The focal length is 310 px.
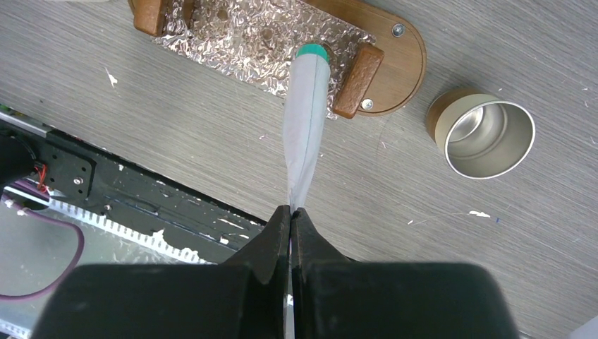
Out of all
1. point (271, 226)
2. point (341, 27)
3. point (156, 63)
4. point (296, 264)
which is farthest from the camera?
point (156, 63)

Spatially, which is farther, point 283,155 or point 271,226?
point 283,155

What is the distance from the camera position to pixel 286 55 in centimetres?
24.7

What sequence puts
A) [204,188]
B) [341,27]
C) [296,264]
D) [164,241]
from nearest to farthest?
[296,264], [341,27], [204,188], [164,241]

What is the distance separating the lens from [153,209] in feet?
1.472

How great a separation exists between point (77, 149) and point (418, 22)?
17.81 inches

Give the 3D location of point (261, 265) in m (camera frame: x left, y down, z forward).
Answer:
(0.009, 0.023, 0.076)

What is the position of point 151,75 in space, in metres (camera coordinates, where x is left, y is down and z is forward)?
(0.171, -0.116, 0.360)

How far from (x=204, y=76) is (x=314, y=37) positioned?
0.167 meters

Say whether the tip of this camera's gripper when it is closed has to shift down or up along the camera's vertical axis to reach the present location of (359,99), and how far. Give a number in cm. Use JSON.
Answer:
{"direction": "up", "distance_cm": 7.8}

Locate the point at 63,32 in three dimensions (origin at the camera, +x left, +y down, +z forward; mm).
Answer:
(265, -161, 345)

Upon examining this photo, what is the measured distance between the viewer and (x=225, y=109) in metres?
0.372

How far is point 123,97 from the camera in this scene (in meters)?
0.375

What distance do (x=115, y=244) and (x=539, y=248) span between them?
2.088 ft

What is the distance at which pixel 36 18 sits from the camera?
34.0cm

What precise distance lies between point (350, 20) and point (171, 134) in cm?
25.4

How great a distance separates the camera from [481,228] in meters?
0.421

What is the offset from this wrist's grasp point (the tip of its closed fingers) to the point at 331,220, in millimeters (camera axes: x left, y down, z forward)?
(-54, 49, 286)

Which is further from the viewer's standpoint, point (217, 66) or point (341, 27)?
point (217, 66)

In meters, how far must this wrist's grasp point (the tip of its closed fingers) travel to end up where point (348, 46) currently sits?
0.154

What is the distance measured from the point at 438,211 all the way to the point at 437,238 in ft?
0.153

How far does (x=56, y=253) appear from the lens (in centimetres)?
50.6

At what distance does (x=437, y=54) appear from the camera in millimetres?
325

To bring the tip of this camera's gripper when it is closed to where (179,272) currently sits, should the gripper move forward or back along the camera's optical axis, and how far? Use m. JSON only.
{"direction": "back", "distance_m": 0.116}

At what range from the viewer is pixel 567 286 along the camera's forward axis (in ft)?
1.495

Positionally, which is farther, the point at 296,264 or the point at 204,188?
the point at 204,188

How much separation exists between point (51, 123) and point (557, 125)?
628mm
